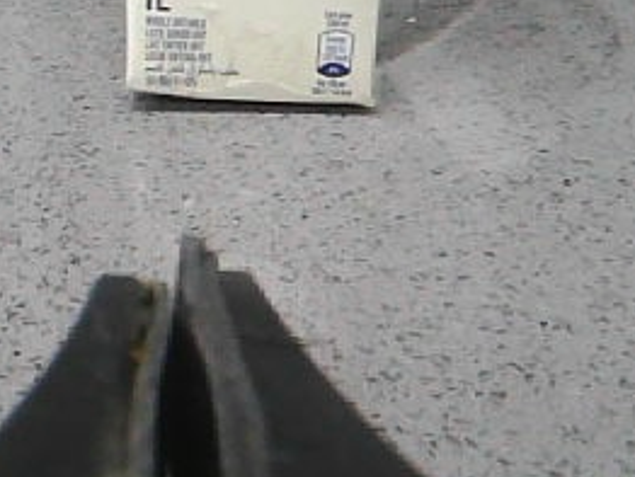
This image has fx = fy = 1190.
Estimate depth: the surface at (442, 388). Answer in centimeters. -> I'd say 24.9 centimeters.
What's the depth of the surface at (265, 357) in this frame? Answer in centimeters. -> It's about 9.4 centimeters away.
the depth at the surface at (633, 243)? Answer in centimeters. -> The depth is 30.0 centimeters.
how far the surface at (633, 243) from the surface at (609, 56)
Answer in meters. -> approx 0.119 meters
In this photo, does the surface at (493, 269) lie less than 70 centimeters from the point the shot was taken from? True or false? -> True
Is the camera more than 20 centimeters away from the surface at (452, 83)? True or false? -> True
